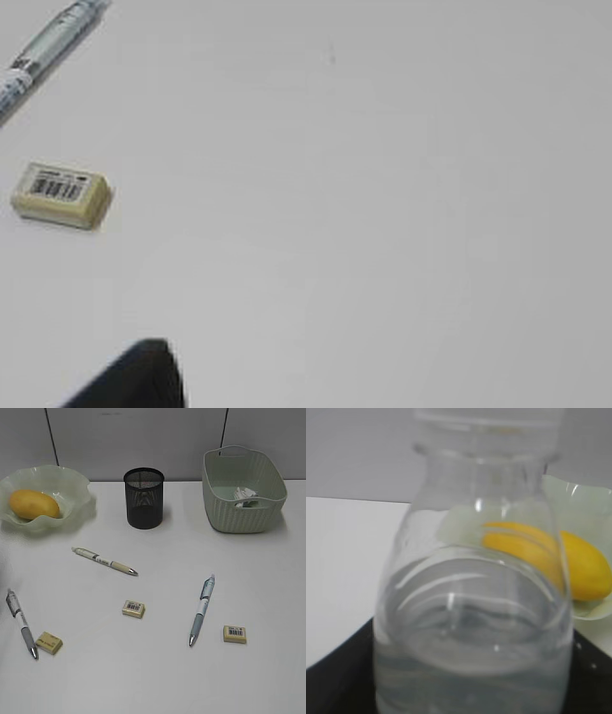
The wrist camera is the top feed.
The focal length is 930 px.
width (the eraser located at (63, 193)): 0.023 meters
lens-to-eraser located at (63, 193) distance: 0.383 meters
